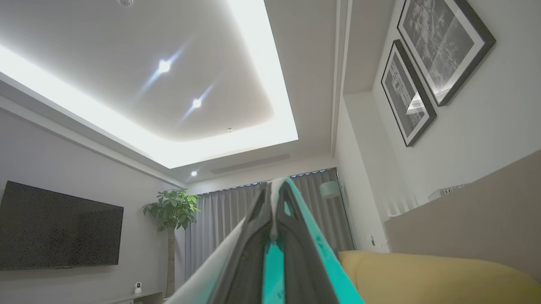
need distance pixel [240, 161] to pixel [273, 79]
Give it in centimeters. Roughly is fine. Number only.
202
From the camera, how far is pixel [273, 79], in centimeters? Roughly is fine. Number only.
234
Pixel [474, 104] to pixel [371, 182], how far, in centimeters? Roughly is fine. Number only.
105
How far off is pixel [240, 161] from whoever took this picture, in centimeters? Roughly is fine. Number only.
404
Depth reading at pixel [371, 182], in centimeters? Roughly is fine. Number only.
186
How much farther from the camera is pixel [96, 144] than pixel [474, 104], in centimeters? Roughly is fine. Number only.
187
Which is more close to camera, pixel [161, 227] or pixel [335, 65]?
pixel [335, 65]
